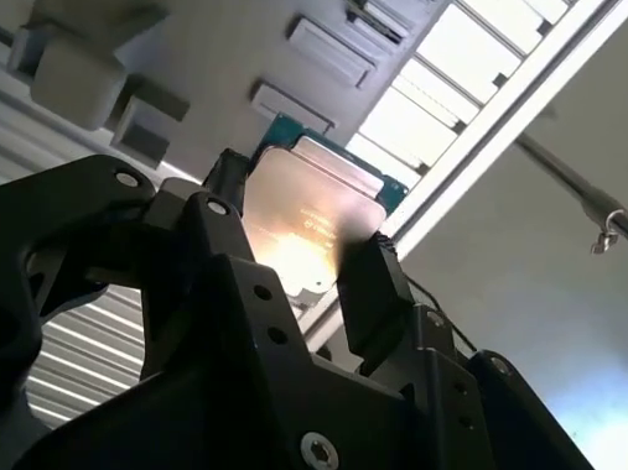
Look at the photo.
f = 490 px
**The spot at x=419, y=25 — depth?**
31.1 cm

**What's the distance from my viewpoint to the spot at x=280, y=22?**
30.6 cm

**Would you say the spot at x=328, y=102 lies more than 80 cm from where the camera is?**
no

